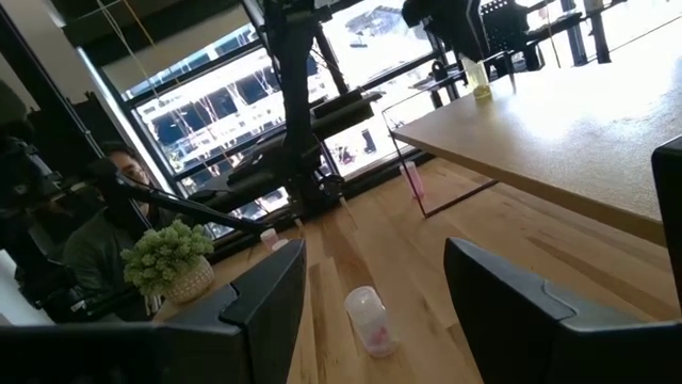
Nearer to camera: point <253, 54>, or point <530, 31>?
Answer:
point <530, 31>
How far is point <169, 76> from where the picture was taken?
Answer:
approx. 10.0 ft
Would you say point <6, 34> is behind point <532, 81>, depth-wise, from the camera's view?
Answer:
yes
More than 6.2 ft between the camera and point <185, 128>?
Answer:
yes
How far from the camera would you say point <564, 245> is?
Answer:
approx. 1.2 ft
